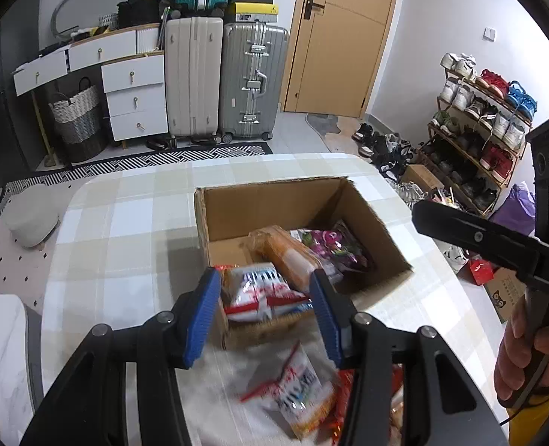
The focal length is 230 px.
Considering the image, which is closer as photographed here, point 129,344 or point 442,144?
point 129,344

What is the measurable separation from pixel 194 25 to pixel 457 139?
2313 mm

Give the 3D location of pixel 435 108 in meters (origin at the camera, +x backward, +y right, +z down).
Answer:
(-1.964, 1.913, -1.315)

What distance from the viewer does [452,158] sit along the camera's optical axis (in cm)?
172.6

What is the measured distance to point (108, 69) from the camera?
86.2 cm

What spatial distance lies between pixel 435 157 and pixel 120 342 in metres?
2.559

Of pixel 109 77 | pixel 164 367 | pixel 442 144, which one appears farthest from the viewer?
pixel 442 144

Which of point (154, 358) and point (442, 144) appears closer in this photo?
point (154, 358)

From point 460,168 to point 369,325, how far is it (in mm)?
2424

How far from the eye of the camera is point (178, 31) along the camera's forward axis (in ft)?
2.886

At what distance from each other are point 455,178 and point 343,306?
2312 mm

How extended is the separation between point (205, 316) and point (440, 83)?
3059 mm

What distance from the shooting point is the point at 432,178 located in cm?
171.5

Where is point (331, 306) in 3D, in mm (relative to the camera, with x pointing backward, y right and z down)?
(-85, 22, 33)

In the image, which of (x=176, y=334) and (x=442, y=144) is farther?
(x=442, y=144)

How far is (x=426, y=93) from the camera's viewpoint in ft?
6.595

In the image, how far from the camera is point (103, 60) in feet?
2.564

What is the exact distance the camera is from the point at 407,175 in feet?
5.950

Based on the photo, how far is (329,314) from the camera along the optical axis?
81mm

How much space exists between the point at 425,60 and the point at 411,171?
1.657 meters

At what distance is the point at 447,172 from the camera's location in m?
1.700

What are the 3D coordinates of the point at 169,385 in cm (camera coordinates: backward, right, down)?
(-4.4, -2.7, 4.2)

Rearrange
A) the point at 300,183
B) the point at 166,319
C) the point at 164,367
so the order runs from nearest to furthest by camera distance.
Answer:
the point at 164,367 → the point at 166,319 → the point at 300,183
